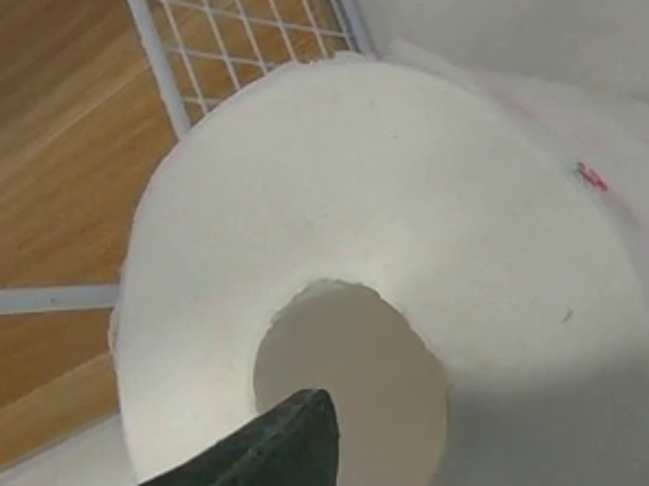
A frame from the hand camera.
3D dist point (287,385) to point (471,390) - 38 mm
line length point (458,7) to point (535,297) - 155 mm
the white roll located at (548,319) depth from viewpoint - 132 mm
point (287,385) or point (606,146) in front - point (606,146)
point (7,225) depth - 387 mm
